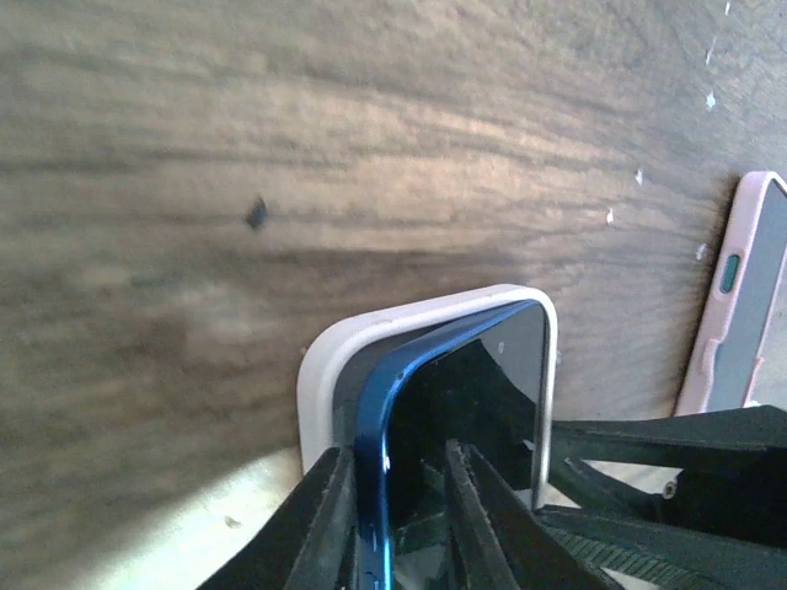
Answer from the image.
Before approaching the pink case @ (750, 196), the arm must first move 168 mm to the right and 21 mm up.
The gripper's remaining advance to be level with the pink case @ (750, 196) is 156 mm.
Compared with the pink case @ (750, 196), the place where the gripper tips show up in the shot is lower.
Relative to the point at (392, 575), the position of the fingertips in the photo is higher.
